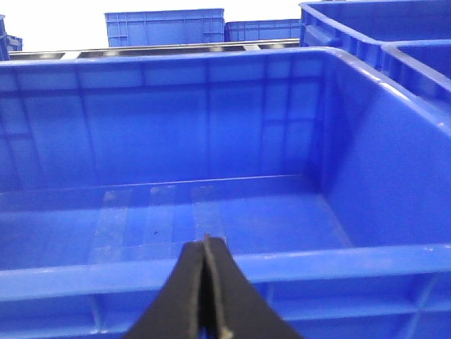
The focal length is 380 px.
<question>Is the gripper to the left of the blue bin at pixel (x=90, y=165) in the image? (Y/N)</question>
<answer>N.</answer>
<question>Quick check: fingertips to the blue bin at pixel (x=90, y=165), along the approach axis, how far? Answer in mm. Leave out the unit.</question>
<answer>325</answer>
